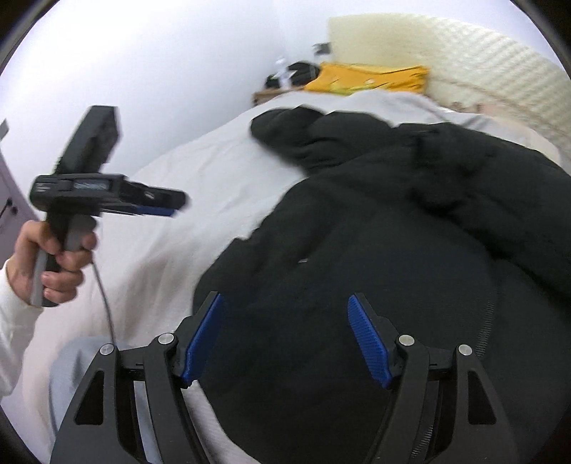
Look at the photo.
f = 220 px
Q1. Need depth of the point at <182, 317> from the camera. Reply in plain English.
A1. Estimated at 257 mm.

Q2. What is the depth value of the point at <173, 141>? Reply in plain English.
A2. I'd estimate 1178 mm.

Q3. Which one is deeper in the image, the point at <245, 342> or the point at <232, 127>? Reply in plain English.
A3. It would be the point at <232, 127>.

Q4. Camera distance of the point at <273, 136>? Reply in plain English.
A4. Depth: 469 mm.

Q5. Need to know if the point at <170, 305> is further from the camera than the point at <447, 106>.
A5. nope

